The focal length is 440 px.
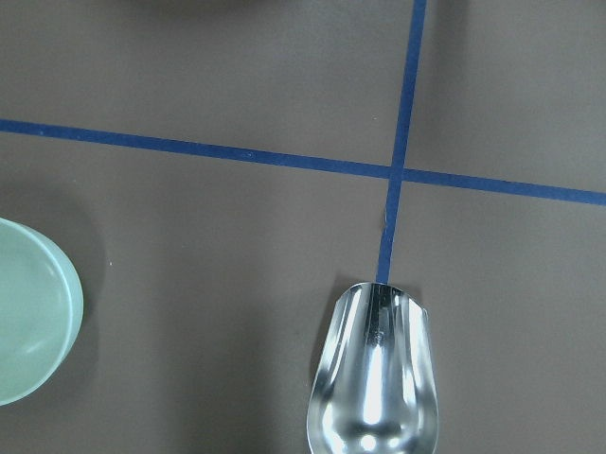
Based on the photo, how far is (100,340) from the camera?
361mm

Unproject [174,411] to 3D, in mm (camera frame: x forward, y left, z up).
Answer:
(361, 107, -154)

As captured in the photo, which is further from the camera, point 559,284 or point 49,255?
point 559,284

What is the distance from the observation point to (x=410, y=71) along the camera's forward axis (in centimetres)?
34.8

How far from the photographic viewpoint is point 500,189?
351 millimetres

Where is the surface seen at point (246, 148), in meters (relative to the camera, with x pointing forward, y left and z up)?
(0.352, 0.046, 0.063)

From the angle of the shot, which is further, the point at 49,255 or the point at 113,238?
the point at 113,238

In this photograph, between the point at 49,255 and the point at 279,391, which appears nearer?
the point at 49,255

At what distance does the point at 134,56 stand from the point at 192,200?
124 millimetres

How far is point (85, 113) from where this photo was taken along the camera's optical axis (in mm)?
353

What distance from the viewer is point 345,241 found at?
354 mm

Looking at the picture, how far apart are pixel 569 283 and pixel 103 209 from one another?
1.253ft

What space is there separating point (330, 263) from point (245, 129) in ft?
0.421

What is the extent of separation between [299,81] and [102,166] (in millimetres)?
173

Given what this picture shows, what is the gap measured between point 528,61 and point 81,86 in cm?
35.8

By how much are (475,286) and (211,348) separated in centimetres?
22.1

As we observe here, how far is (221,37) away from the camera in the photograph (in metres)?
0.349

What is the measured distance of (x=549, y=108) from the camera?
0.348 metres

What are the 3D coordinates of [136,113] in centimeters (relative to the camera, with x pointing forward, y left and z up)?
(35.2, 13.5, 9.1)

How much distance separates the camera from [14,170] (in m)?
0.356

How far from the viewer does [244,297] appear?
14.06 inches
